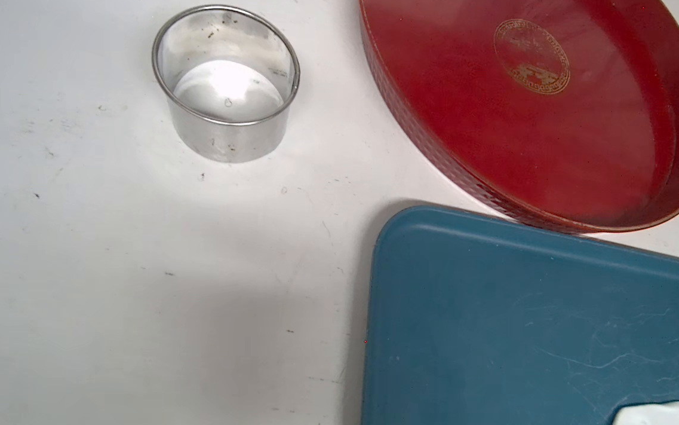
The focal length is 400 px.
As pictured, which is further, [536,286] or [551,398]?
[536,286]

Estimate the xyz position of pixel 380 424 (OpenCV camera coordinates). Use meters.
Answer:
(0.020, 0.096, 0.186)

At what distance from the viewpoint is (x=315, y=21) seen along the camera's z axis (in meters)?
0.285

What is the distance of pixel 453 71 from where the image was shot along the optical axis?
0.295 m

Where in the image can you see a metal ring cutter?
(226, 83)

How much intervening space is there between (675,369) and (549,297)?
0.314ft

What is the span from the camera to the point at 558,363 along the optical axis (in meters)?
0.219

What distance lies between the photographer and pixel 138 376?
17.9 cm

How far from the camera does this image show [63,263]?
19.2 cm

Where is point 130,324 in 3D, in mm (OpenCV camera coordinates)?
(-95, 49, 187)

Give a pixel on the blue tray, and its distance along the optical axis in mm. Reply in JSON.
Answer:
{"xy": [482, 332], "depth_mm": 217}

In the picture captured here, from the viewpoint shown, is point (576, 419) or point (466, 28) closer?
point (576, 419)

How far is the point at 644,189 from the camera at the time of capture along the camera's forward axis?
11.49 inches

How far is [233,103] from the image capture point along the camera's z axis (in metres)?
0.247

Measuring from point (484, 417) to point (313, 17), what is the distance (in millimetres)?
257

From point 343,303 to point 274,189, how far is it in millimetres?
72

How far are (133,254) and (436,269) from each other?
15.7cm

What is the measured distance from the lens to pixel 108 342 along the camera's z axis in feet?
0.599

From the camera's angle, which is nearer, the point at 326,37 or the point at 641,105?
the point at 326,37
